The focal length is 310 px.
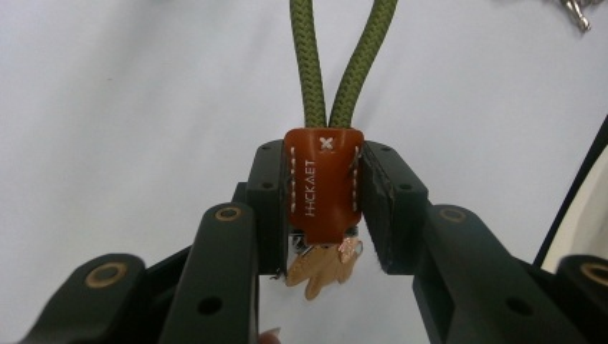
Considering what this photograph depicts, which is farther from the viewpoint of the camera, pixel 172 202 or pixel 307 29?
pixel 172 202

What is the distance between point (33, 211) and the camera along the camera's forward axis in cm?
16.4

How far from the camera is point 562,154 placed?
7.99 inches

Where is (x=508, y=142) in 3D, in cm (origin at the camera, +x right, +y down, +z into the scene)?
(13.3, -1.9, 19.9)

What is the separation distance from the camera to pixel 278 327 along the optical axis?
0.572 feet

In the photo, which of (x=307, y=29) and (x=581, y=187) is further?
(x=581, y=187)

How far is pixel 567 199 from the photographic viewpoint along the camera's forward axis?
20.1cm

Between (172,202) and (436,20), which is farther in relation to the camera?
(436,20)

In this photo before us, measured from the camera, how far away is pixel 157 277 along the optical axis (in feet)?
0.222

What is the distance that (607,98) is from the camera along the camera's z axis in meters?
0.209

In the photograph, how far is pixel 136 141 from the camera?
0.173 metres

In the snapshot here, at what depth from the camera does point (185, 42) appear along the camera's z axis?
180 millimetres

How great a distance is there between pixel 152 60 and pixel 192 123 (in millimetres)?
43

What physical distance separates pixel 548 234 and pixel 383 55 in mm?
157

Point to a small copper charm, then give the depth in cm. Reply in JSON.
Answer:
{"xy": [324, 263], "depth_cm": 17.1}

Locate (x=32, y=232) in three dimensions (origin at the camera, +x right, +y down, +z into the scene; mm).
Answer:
(-144, 33, 164)

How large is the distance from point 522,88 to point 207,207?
214 mm

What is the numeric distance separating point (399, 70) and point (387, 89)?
0.57 inches
